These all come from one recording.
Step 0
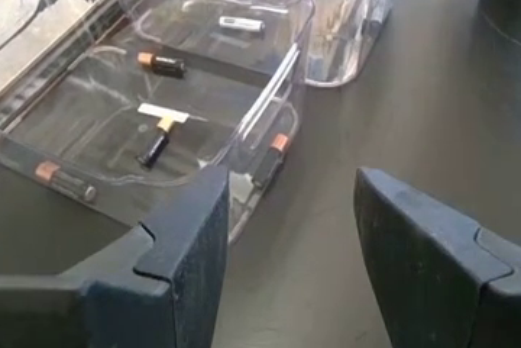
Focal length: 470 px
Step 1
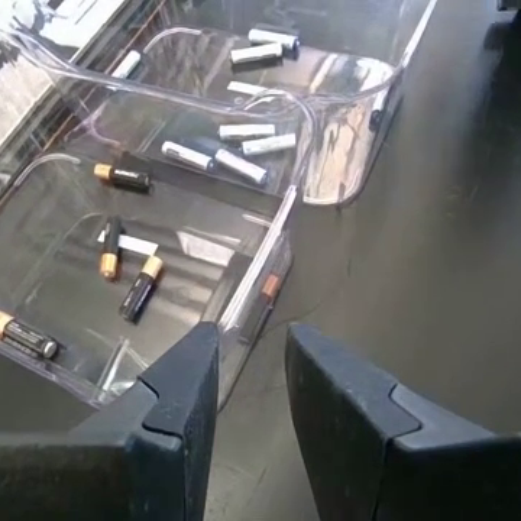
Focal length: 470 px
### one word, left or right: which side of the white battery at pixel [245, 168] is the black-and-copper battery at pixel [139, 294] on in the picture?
left

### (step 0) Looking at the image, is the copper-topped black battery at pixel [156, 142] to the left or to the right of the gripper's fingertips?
left

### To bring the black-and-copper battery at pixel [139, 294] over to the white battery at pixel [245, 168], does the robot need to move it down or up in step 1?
up

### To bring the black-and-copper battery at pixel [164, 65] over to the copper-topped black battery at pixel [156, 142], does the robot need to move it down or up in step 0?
down

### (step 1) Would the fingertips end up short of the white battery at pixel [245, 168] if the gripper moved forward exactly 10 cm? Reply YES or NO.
YES

